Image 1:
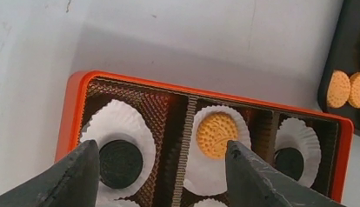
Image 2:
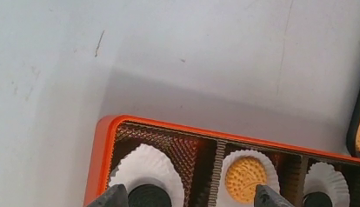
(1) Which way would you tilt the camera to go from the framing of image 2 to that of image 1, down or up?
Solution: Down
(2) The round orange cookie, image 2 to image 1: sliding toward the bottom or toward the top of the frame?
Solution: Toward the top
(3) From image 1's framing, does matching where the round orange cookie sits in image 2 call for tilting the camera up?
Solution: Yes
